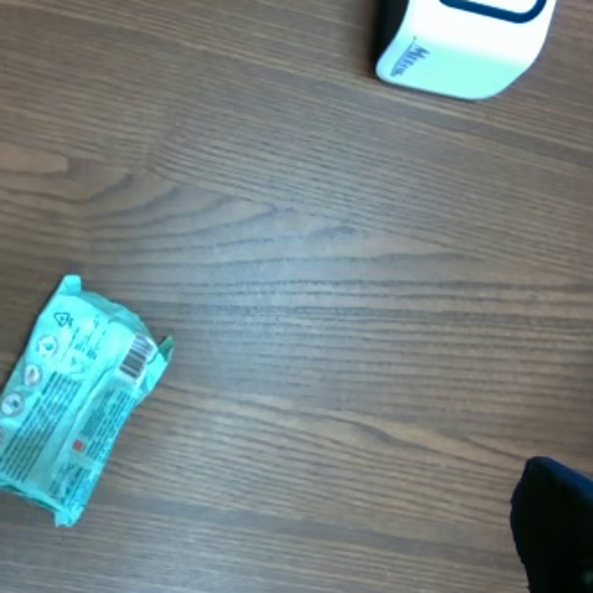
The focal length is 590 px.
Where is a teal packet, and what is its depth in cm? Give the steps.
Position in the image: (87, 372)
Edges: (14, 493), (122, 307)
Size in pixels = √((122 − 14)² + (493 − 307)²) = 215 px
Real size ≈ 11.6 cm
Distance from the camera = focal length × real size / size in pixels = 590 × 11.6 / 215 = 31.8 cm
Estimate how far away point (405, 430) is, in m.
0.383
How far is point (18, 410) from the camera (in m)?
0.317
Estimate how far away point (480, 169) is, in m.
0.401
